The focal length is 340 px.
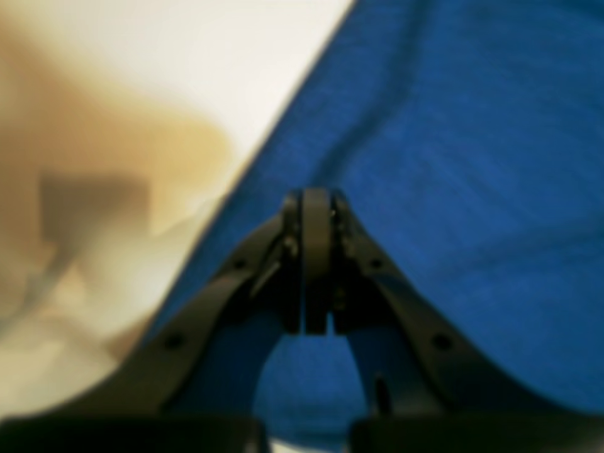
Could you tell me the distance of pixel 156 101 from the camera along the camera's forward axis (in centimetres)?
15.3

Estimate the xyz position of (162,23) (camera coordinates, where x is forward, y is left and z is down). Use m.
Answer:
(0.149, 0.060, -0.088)

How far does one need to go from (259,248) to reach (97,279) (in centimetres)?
11.4

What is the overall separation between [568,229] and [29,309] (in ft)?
0.924

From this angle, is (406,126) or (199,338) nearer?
(199,338)

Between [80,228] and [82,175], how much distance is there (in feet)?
0.080

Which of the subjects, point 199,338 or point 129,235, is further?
point 129,235

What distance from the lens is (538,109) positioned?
172 millimetres

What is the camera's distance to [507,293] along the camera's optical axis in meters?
0.189

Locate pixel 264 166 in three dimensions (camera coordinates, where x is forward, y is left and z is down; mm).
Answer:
(164, 18, -29)

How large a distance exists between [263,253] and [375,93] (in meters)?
0.112

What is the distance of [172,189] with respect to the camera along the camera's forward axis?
0.161m

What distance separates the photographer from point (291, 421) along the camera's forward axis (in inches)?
7.54

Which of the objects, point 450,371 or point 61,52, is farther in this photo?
point 61,52

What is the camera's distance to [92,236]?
0.529 ft

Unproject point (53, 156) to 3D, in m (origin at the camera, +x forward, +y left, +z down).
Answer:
(0.155, 0.111, -0.031)

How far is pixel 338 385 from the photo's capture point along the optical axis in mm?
189

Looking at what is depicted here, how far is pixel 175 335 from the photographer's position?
0.065 metres

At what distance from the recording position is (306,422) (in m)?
0.192

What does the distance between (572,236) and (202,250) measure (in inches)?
7.85

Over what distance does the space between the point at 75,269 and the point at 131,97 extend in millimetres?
84
